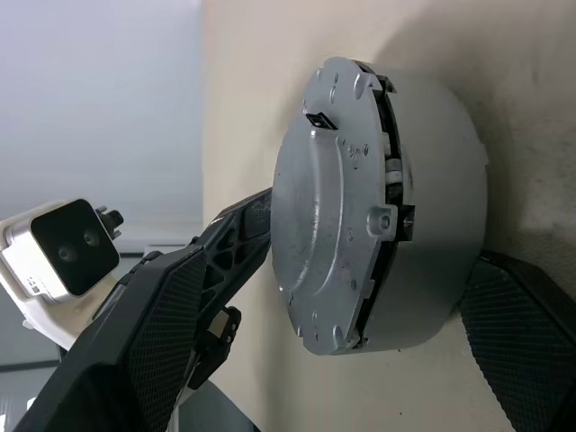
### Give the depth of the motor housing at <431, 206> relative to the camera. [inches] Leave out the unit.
2.9

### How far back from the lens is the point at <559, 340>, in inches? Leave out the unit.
2.4

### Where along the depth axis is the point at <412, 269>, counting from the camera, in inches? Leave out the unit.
3.1

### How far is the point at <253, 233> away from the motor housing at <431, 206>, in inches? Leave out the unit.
3.6

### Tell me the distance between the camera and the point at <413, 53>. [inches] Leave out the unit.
4.6

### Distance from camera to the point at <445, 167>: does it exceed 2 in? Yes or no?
Yes

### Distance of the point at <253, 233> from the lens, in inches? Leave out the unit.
6.0

